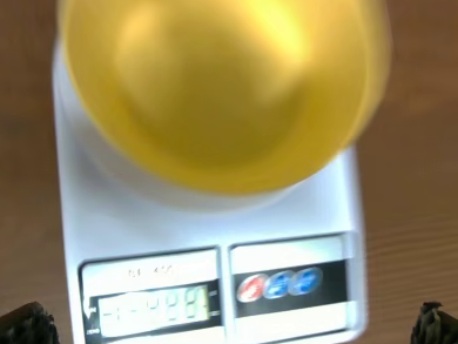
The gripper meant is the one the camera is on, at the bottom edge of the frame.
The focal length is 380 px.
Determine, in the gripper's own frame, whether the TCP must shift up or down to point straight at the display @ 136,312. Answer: down
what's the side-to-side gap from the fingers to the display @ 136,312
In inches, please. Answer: left by 1.9 inches
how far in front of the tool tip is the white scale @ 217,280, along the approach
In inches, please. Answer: 3.4 inches
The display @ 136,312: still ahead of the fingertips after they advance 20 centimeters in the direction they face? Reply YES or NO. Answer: NO
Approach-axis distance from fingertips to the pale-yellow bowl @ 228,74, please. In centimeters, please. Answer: 11.5 centimeters
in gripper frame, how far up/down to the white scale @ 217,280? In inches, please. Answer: down by 2.0 inches
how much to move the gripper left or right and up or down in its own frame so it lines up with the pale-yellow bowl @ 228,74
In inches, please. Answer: left by 0.1 inches / up by 1.8 inches
